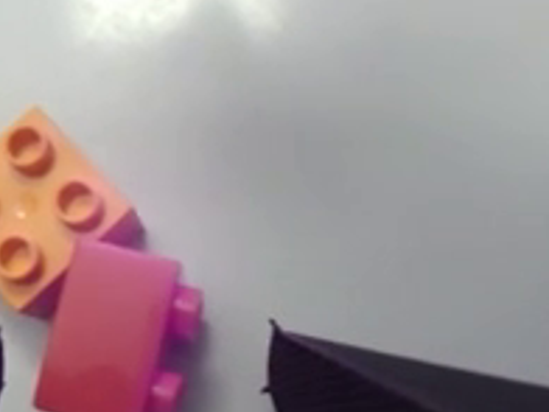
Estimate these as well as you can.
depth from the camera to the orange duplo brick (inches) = 4.7
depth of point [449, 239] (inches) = 5.7
